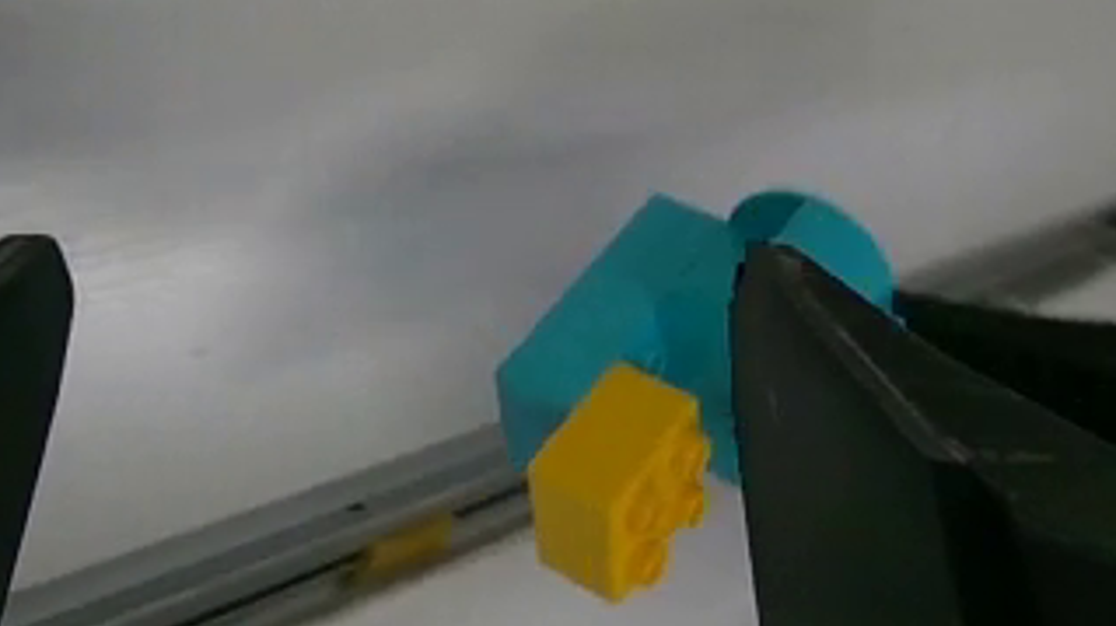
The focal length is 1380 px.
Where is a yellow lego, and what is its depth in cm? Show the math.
Location: (613, 477)
Edge pixels: (563, 571), (681, 393)
Span in pixels = sqrt((681 - 563)^2 + (571 - 393)^2) = 214 px
Physical span: about 3.9 cm
Depth = focal length * physical span / span in pixels = 1380 * 3.9 / 214 = 25.1 cm
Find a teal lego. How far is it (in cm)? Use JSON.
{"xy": [645, 309], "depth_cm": 28.5}
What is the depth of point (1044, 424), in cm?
9.3
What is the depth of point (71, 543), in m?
0.356
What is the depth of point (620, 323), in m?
0.284
